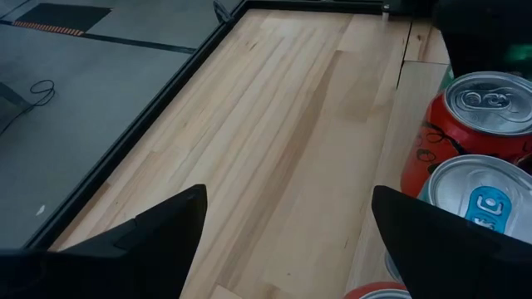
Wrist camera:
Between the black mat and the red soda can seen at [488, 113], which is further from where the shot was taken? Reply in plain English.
That would be the black mat.
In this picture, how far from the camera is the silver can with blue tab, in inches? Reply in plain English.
Estimated at 5.0 inches.
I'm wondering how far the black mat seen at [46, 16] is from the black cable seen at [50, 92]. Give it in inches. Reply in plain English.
My estimate is 66.4 inches.
